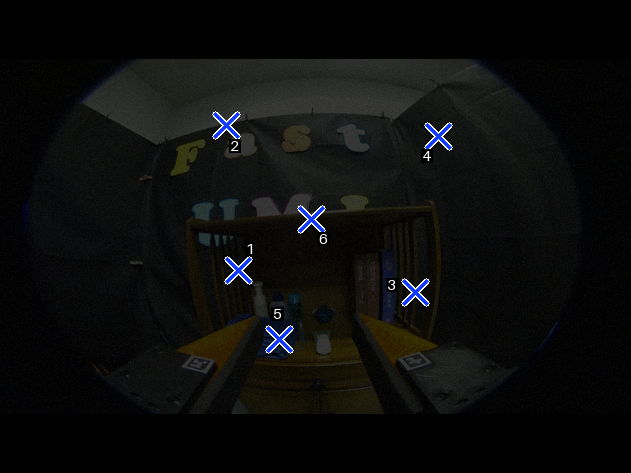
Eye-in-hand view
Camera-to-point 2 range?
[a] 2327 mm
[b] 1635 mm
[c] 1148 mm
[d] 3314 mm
[c]
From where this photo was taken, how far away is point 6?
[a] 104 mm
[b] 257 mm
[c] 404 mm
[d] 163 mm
[c]
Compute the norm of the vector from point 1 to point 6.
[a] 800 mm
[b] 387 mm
[b]
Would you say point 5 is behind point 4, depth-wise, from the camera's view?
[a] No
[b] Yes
[a]
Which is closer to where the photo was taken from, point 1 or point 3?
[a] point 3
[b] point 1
[a]
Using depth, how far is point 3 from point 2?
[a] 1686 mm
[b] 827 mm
[a]
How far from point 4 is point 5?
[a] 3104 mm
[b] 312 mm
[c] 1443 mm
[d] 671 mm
[c]
